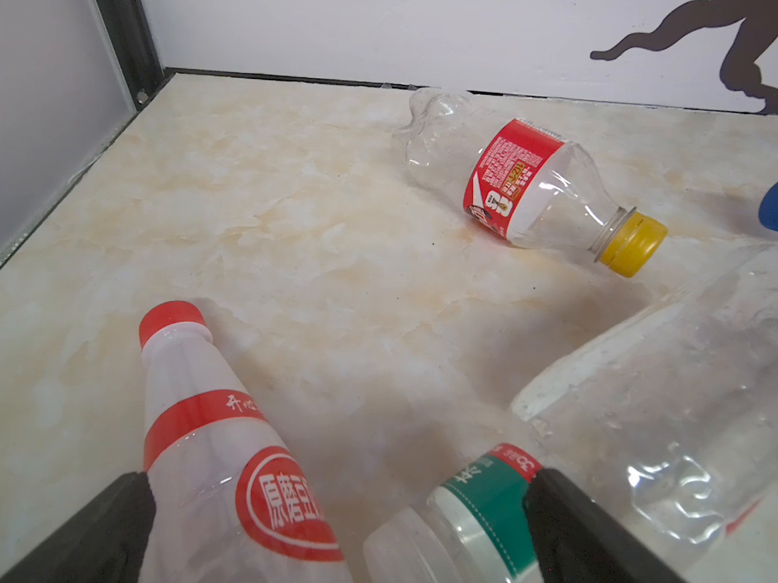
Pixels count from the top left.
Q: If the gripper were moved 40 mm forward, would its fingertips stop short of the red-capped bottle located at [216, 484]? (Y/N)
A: N
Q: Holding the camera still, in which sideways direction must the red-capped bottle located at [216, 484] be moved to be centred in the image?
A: Right
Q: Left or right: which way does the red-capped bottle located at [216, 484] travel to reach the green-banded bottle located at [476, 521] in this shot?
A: Right
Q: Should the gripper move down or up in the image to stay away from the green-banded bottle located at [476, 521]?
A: Up
